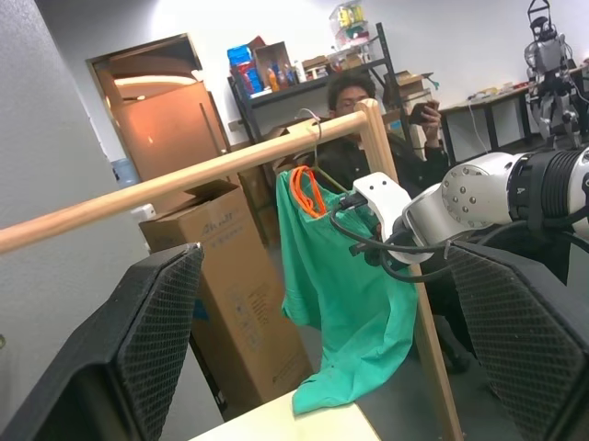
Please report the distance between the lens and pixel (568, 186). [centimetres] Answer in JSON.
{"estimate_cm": 25}
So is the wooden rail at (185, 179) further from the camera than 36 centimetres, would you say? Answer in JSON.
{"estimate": true}
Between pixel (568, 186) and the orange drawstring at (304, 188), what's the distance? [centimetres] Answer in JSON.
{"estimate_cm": 33}
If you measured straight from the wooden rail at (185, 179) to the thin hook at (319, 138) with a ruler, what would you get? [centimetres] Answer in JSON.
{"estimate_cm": 20}
